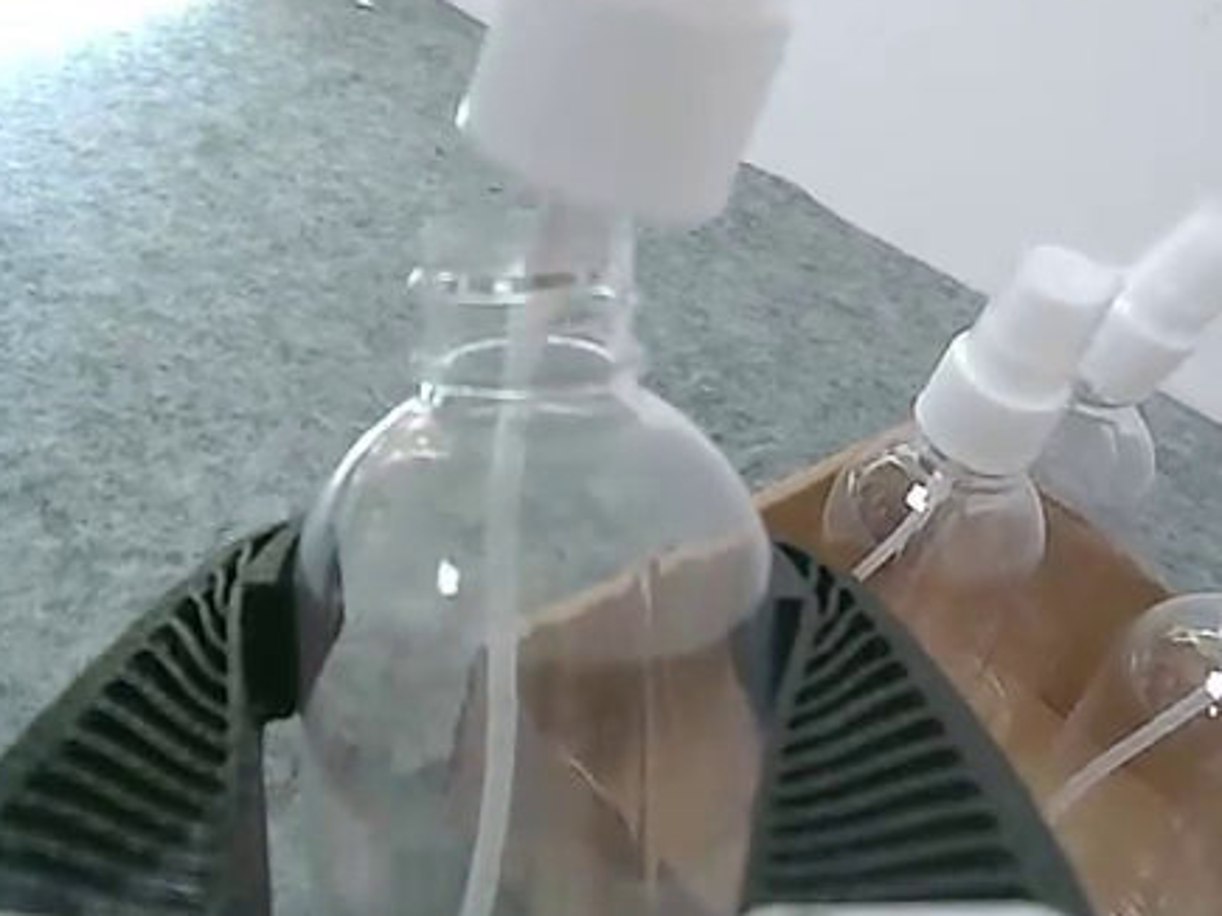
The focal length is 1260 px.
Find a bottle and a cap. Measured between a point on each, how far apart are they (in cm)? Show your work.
Bottle: at (1209, 757), depth ≈ 22.3 cm
Cap: at (990, 406), depth ≈ 23.4 cm
Offset across the image ≈ 7.0 cm
Depth offset = 23.4 - 22.3 = 1.1 cm
Total distance = √(offset across the image² + depth offset²) = √(7.0² + 1.1²) = 7.1 cm
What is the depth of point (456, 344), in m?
0.107
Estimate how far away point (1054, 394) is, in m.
0.232
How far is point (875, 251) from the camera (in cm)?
54.1
